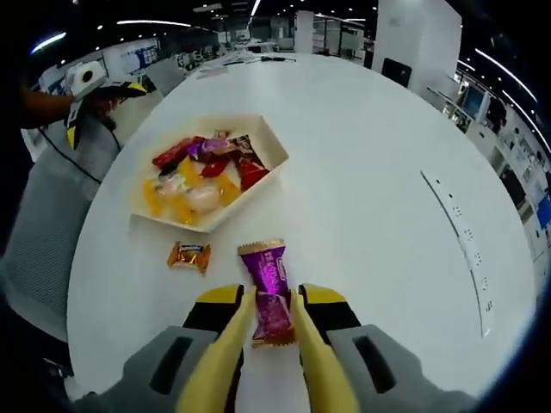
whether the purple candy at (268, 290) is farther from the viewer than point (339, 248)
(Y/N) N
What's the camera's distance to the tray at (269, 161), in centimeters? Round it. 21
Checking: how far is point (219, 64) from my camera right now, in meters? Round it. 0.79
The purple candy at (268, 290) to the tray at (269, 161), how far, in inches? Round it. 6
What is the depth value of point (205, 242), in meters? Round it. 0.17
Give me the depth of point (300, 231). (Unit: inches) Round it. 7
